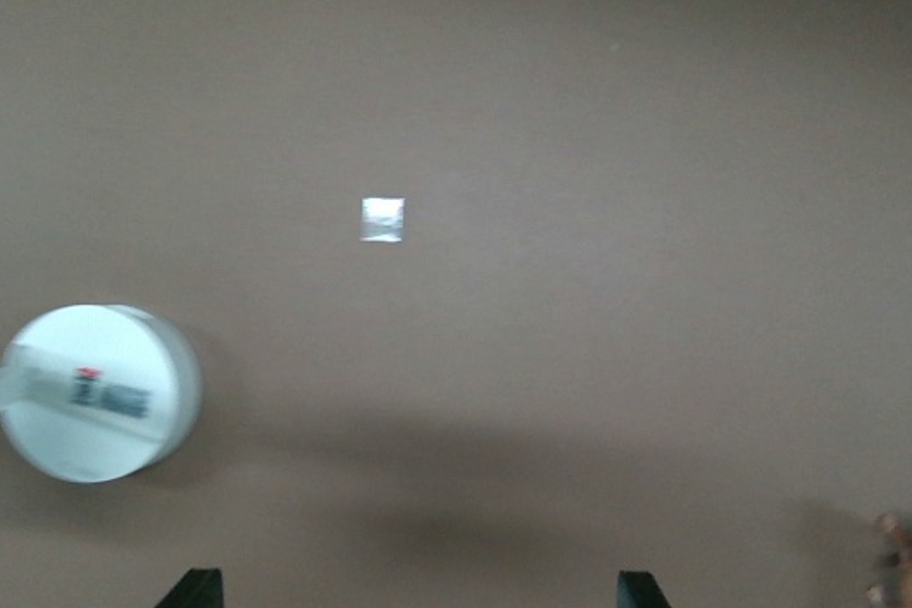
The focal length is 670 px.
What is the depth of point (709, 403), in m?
0.45
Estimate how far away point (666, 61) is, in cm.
44.7
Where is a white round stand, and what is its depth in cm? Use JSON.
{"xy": [92, 393], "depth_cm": 44.2}
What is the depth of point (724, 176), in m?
0.45
